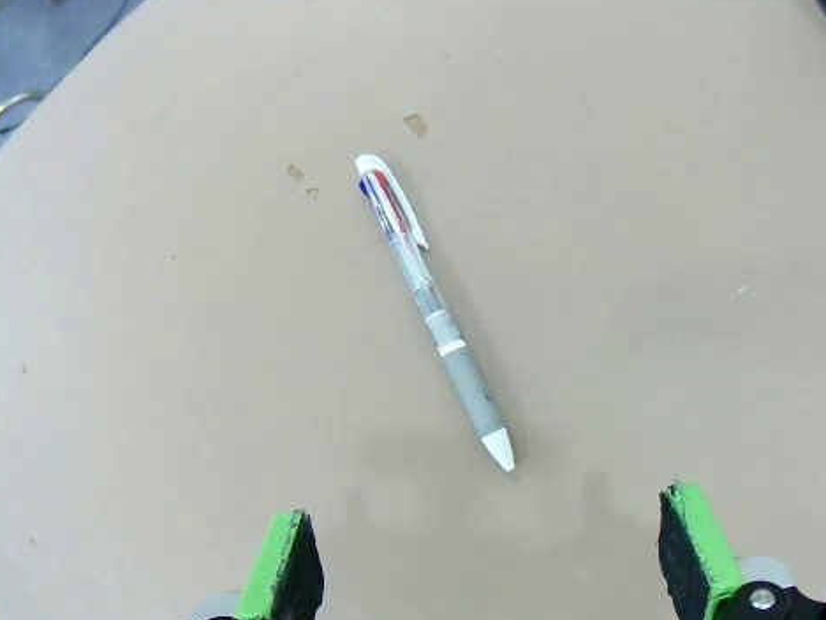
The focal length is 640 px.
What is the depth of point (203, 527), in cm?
26.5
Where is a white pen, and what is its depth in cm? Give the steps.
Location: (434, 310)
Opposite edges: (367, 156), (512, 469)
Size in pixels = √((512 − 367)² + (469 − 156)²) = 345 px
Actual size ≈ 14.1 cm
Depth = focal length × actual size / size in pixels = 640 × 14.1 / 345 = 26.2 cm
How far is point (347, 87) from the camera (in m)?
0.27
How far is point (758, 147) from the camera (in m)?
0.24
